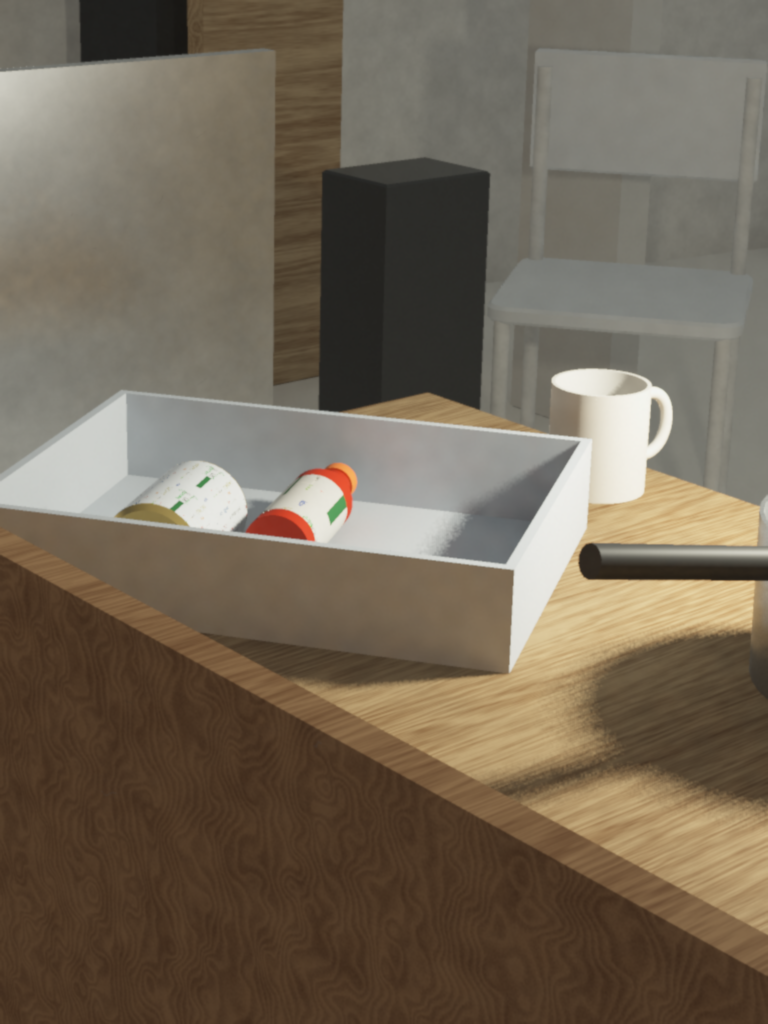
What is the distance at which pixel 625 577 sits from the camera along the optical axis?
120.4 cm

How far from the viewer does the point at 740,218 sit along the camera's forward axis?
375.1 cm

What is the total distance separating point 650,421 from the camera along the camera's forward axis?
14.668 ft

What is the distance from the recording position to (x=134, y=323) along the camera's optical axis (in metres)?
2.065

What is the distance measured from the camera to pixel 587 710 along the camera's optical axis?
1.320 meters

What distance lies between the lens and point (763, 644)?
1340 millimetres

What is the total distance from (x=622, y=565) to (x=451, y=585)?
19.2cm

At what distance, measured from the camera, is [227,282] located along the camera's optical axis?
6.985 feet

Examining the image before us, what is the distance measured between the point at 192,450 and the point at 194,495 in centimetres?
23.5

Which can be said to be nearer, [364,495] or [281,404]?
[364,495]

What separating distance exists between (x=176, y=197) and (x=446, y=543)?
631 mm

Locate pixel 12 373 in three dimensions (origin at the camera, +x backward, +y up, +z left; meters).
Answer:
(-1.986, 0.135, 0.362)

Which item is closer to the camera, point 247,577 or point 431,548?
point 247,577

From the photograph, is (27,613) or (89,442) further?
(89,442)

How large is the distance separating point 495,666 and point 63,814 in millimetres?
437

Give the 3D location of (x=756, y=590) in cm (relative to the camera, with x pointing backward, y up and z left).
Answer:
(-135.3, -5.2, -24.7)

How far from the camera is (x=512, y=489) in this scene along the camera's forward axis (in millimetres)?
1643
